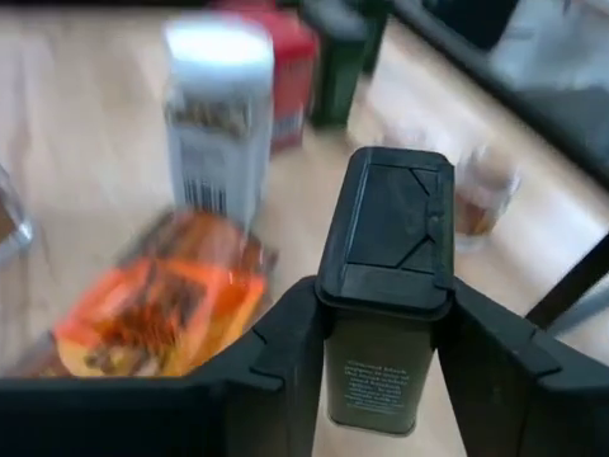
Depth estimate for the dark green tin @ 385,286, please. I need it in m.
0.087
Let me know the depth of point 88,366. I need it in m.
0.182
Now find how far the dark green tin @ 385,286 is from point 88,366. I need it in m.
0.151
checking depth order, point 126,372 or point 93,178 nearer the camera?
point 126,372
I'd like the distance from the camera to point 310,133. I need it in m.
0.330
